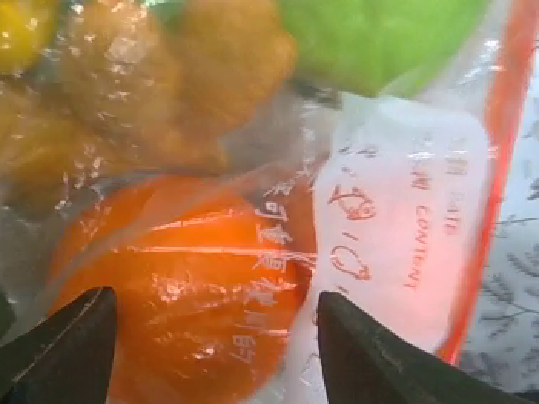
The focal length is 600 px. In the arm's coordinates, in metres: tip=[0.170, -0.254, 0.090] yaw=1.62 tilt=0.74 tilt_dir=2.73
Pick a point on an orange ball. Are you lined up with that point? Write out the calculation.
Orange ball: at (203, 281)
Going straight down, the gripper lands at: (214, 305)
Offset right in the picture: about -0.003 m
Offset up in the picture: about 0.006 m
Picture right, in the arm's axes = (cos(yaw), sin(yaw)) = (cos(1.62), sin(1.62)) = (-0.049, 0.999)
Picture up, in the arm's axes = (-sin(yaw), cos(yaw)) = (-0.999, -0.049)
Move = offset right * picture right + offset up * picture up = -0.003 * (-0.049, 0.999) + 0.006 * (-0.999, -0.049) = (-0.006, -0.003) m
Target = tip + move = (0.170, -0.254) + (-0.006, -0.003) = (0.164, -0.257) m
Length of the move = sqrt((-0.006)^2 + (-0.003)^2) = 0.007 m
Lined up (within 0.02 m)? 0.007 < 0.02, so yes
